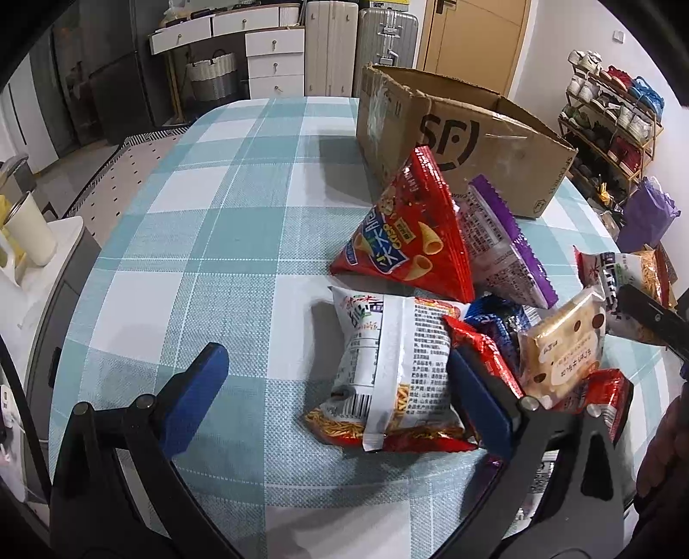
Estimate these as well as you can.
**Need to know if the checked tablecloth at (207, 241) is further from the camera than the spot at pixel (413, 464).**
Yes.

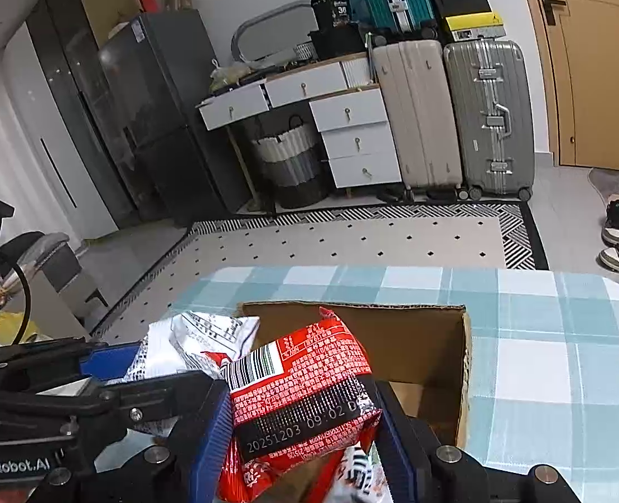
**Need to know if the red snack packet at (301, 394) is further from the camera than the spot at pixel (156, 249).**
No.

